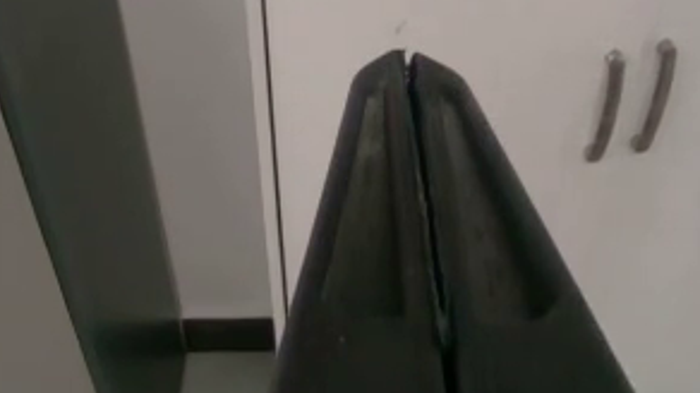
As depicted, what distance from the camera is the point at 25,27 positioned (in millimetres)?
555

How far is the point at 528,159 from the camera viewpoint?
1.920 ft

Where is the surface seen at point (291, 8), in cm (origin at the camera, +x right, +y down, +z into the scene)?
(-3.9, -11.7, 49.3)

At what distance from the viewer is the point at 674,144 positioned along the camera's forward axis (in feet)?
1.92

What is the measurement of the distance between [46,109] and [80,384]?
29.8 centimetres

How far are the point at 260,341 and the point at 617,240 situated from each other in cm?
63.3

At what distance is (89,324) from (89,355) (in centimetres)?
3.9

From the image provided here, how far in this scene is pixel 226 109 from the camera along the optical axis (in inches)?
35.20

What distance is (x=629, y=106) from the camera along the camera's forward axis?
1.830 feet

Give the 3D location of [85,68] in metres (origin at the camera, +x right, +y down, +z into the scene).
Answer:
(-0.234, -0.112, 0.693)

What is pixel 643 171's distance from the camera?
600mm

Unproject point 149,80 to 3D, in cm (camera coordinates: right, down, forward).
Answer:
(-22.1, -12.6, 86.4)

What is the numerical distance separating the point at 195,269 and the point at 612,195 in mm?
630

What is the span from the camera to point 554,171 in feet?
1.95

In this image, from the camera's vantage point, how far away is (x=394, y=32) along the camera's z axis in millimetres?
508

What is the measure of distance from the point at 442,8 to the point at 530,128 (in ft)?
0.39

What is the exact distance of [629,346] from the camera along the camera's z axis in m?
0.75
